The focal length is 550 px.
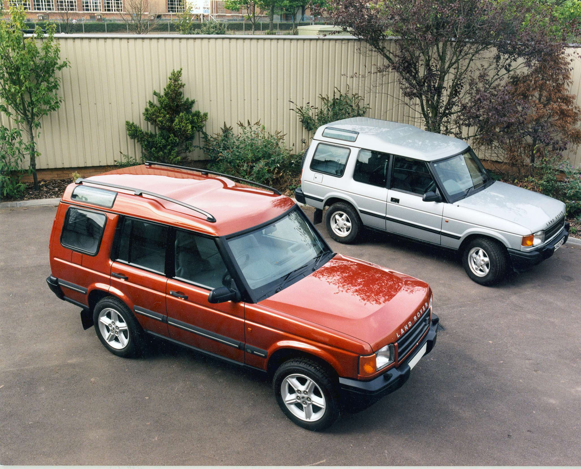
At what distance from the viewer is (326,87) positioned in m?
13.6

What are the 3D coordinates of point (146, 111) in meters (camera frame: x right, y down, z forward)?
(-3.15, -2.70, 12.16)

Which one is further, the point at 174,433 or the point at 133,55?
the point at 133,55

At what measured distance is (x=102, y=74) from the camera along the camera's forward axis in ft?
39.3

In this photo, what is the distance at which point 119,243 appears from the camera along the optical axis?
5.77 meters

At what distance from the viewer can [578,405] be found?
5344 mm

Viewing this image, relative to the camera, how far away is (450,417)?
5.17 m

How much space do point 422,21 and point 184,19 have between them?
2724cm

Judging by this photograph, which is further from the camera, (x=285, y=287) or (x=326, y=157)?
(x=326, y=157)

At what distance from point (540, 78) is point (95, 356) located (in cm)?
1022

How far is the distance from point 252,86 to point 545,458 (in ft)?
34.1

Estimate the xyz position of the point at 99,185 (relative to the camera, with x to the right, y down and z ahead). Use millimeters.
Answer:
(-2073, -529, 6023)

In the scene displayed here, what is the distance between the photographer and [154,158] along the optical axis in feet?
40.5

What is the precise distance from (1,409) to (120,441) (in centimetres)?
133

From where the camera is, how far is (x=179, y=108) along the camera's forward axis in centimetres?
1232

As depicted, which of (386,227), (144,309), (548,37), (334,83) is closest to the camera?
(144,309)

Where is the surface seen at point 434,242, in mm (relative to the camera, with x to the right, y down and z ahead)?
(2211, 129, 8523)

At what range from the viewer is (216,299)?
4840mm

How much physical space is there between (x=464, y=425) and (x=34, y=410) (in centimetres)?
401

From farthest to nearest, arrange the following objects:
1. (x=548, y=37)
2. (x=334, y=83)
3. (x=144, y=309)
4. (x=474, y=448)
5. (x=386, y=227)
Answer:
(x=334, y=83), (x=548, y=37), (x=386, y=227), (x=144, y=309), (x=474, y=448)

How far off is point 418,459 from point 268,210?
2721mm

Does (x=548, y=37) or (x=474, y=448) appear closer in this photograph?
(x=474, y=448)

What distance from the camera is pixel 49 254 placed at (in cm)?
841
